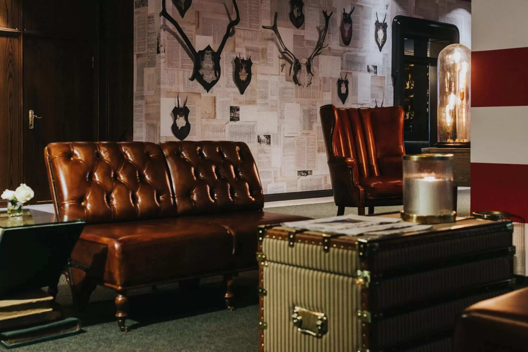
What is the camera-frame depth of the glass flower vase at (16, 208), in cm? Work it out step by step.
Edge pixels: (13, 200), (13, 216)
Real size across the view ≈ 7.7 cm
Size in pixels = 216 − 200 = 16 px
Focal length ≈ 610 px
Distance = focal length × real size ÷ size in pixels = 610 × 7.7 ÷ 16 = 293.6 cm
